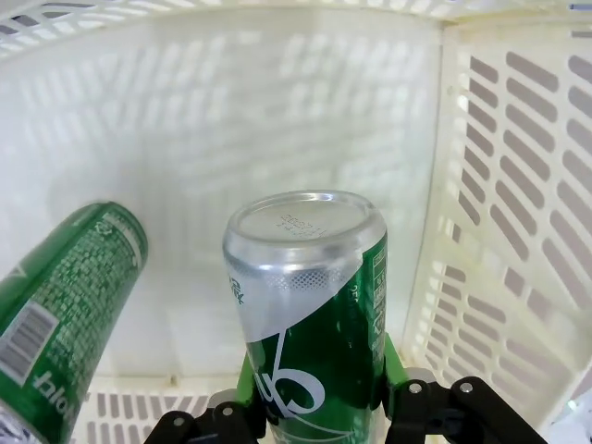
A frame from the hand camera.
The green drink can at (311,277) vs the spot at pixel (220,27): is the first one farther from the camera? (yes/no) No.
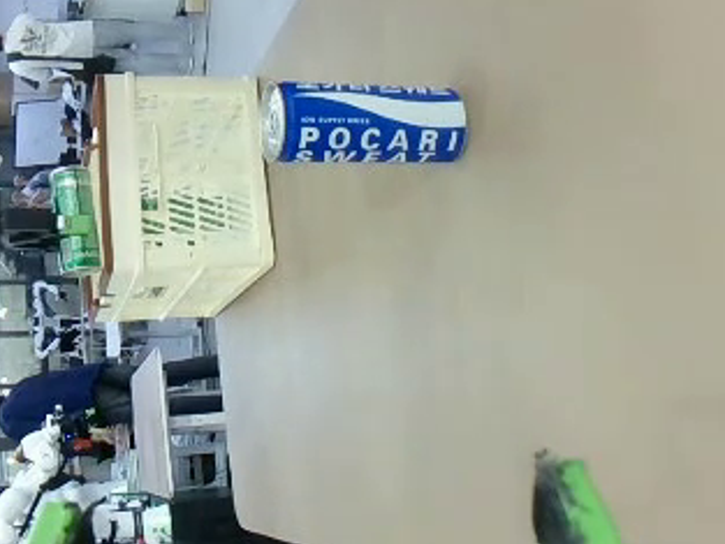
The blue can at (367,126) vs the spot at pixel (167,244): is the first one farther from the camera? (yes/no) No.
